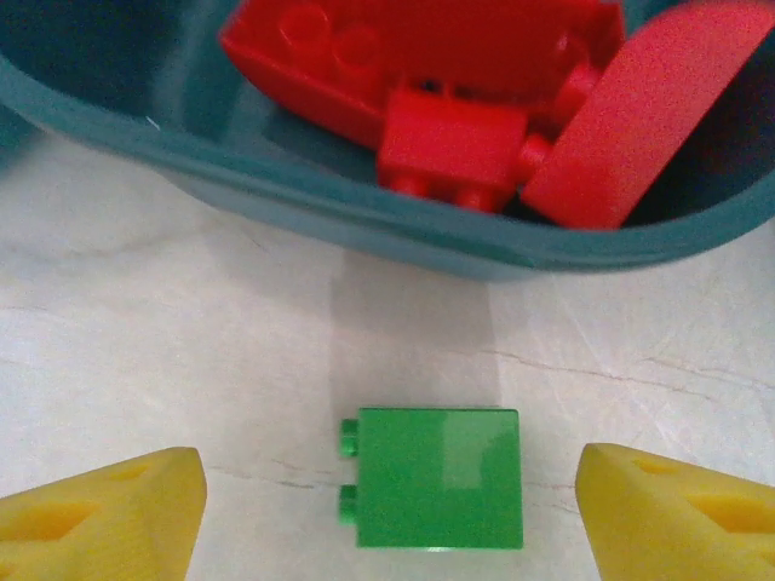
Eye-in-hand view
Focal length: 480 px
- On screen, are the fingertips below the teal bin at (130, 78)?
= yes
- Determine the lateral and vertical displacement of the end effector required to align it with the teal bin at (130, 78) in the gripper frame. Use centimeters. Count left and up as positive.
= [7.1, 6.8]
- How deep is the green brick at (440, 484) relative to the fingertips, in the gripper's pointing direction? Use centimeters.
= 1.1
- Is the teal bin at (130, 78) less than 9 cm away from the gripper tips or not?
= no
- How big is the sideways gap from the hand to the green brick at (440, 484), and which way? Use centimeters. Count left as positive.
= -1.2
